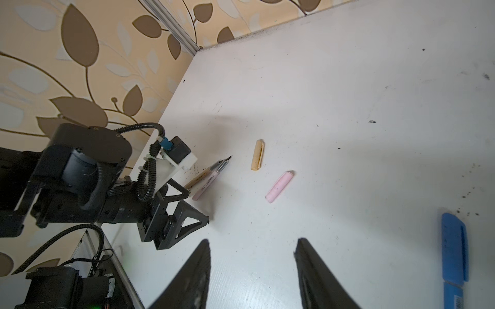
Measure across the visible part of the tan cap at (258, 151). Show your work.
True size ≈ 6.0 cm
Edge pixels: (255, 170), (261, 139)
Size in the image = sqrt((261 - 255)^2 + (170 - 139)^2) = 32 px
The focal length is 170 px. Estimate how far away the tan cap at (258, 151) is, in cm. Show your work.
Depth = focal length * true size / size in the image = 170 * 6.0 / 32 = 31.9 cm
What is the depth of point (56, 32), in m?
0.48
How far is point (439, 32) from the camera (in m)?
0.26
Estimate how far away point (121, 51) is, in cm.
60.1
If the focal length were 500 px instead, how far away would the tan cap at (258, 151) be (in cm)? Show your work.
Depth = focal length * true size / size in the image = 500 * 6.0 / 32 = 93.8 cm
